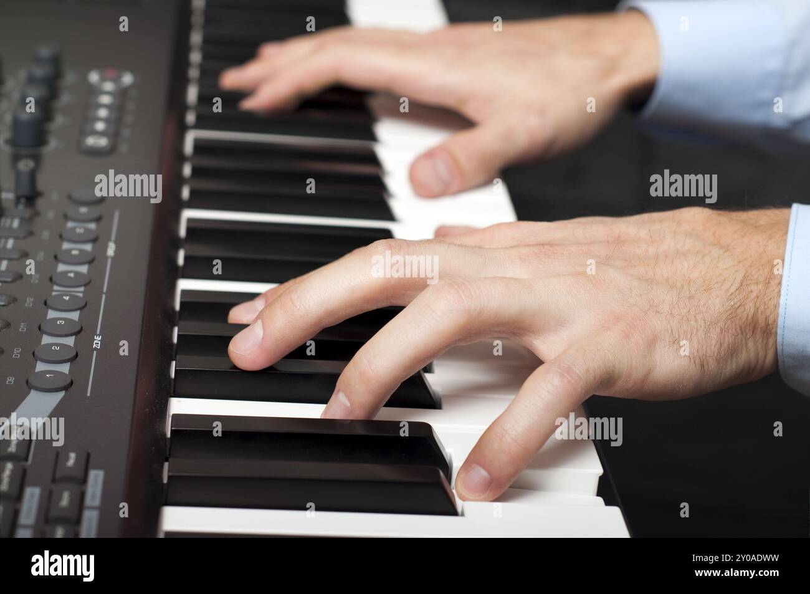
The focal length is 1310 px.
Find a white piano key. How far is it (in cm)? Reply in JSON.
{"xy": [404, 523], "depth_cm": 40.7}
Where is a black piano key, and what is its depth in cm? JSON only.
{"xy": [309, 487], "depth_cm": 41.2}
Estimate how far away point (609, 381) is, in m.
0.456
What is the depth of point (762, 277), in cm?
51.0
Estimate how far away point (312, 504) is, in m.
0.407
